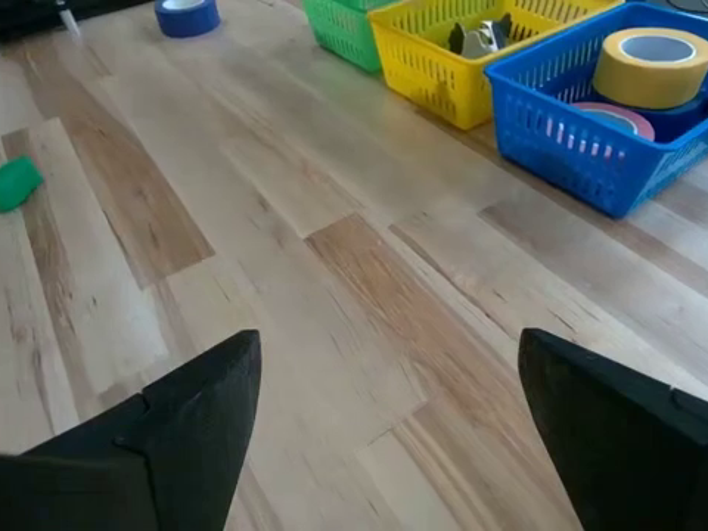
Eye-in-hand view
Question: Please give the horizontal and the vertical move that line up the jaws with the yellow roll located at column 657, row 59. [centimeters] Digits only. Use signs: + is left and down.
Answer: [-17.8, -7.3]

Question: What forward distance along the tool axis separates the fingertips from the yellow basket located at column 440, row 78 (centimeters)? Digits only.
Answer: 24.5

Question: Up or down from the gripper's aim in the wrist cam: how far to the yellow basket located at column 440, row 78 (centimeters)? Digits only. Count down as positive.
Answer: -6.1

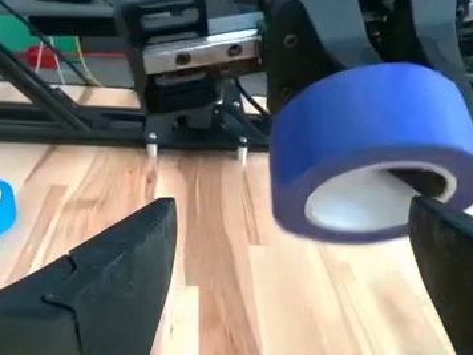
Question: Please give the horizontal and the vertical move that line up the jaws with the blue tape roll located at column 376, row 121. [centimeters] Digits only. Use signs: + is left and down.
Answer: [-1.7, -2.4]

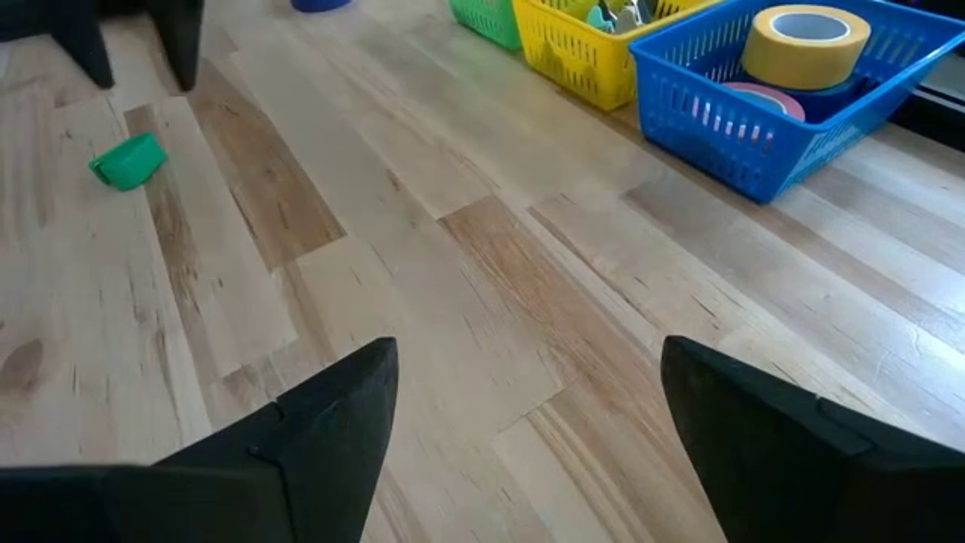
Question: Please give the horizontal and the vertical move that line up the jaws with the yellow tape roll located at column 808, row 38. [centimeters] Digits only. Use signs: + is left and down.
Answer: [-17.7, -8.5]

